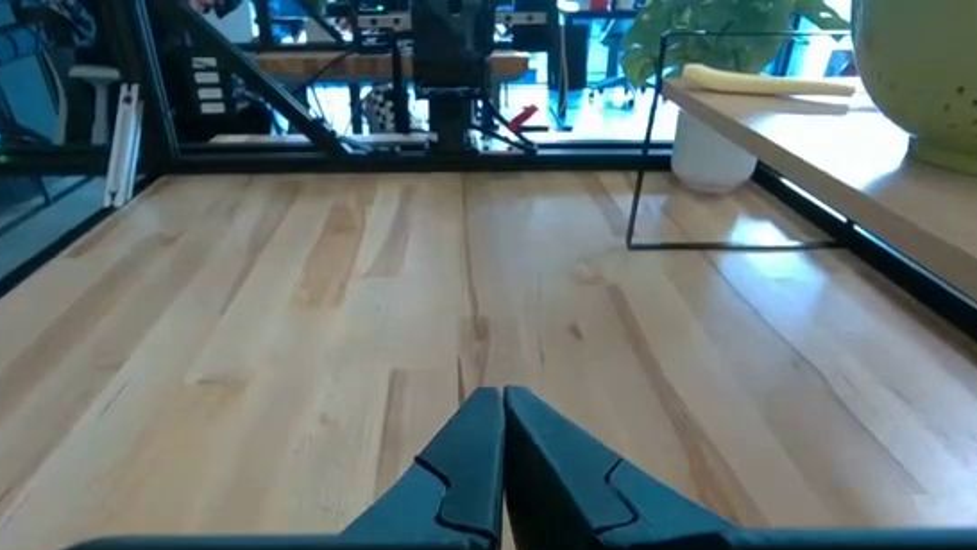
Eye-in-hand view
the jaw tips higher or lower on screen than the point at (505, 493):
Higher
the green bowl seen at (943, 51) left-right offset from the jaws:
173 millimetres right
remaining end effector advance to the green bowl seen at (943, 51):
143 millimetres
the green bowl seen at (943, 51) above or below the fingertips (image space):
Above
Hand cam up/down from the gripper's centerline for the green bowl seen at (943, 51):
Up
